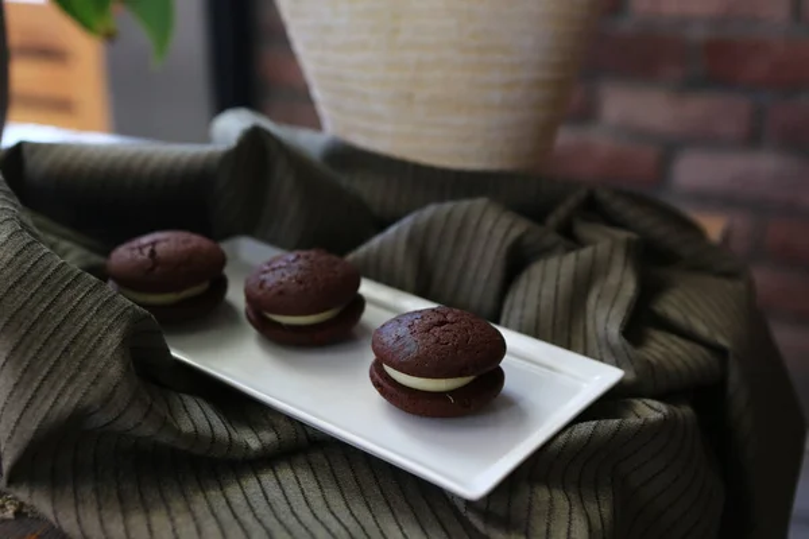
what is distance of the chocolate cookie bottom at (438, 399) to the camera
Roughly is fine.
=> 66 centimetres
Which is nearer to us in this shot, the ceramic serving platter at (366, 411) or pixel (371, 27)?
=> The ceramic serving platter at (366, 411)
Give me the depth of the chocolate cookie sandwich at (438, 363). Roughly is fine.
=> 66 centimetres
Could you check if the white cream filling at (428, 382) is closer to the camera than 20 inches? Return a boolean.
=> False
